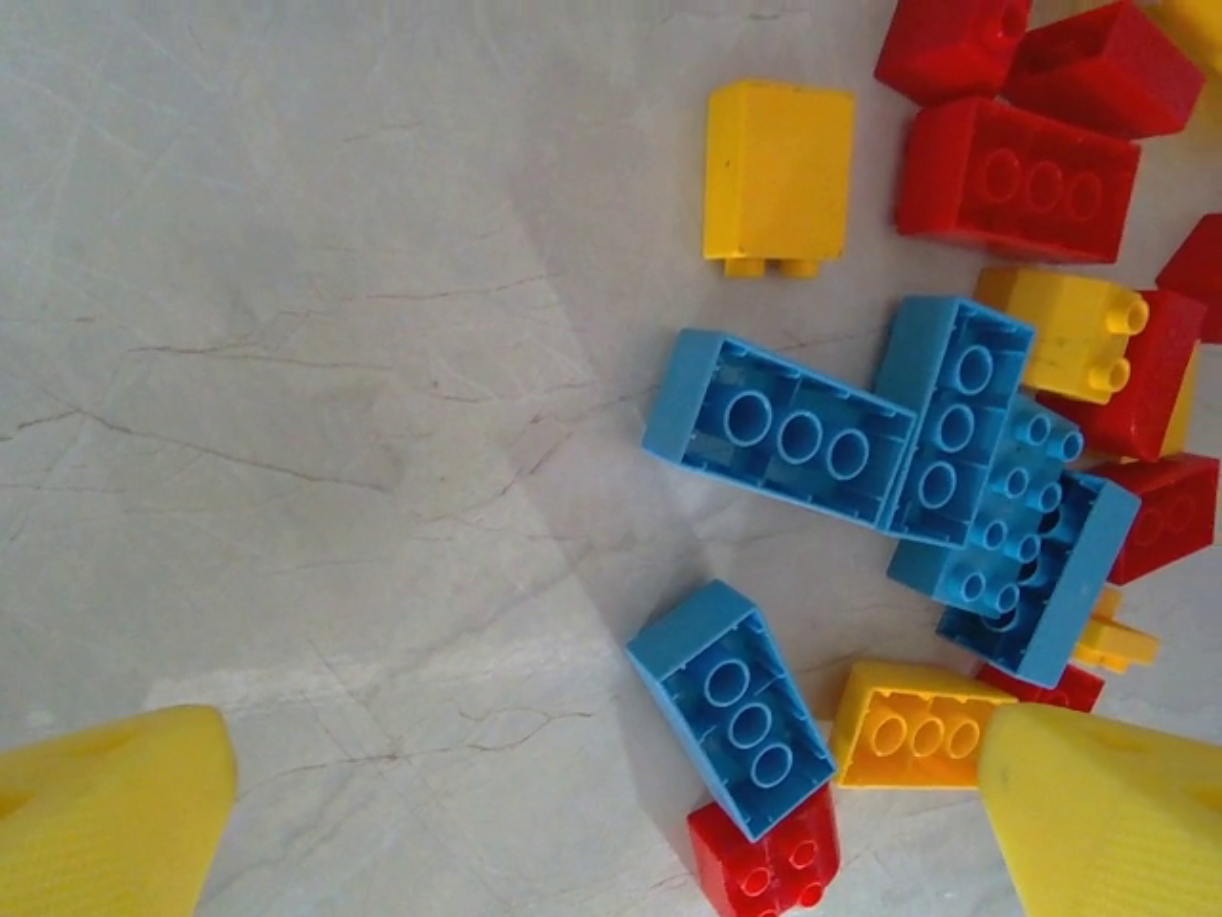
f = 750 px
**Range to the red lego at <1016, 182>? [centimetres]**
19 cm

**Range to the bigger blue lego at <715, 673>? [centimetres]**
20 cm

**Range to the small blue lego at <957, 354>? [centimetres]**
20 cm

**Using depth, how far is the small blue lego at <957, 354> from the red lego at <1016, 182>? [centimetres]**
5 cm

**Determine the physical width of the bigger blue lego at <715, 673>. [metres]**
0.03 m

